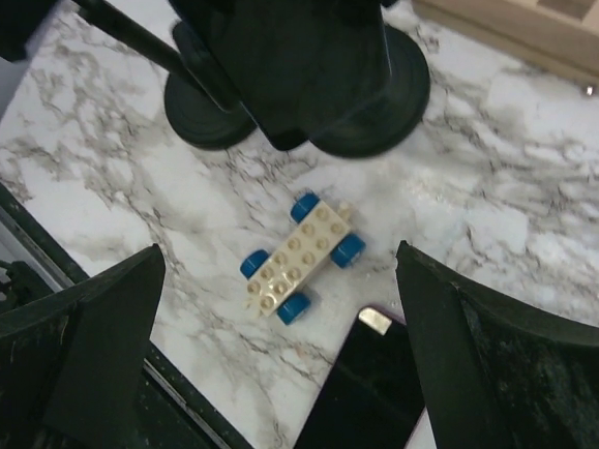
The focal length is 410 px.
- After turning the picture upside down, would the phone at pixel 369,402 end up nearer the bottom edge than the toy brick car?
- No
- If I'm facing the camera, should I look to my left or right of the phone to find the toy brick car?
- Right
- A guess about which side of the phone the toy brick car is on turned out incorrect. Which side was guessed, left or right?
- Right
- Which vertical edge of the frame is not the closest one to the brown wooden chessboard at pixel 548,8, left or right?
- Left
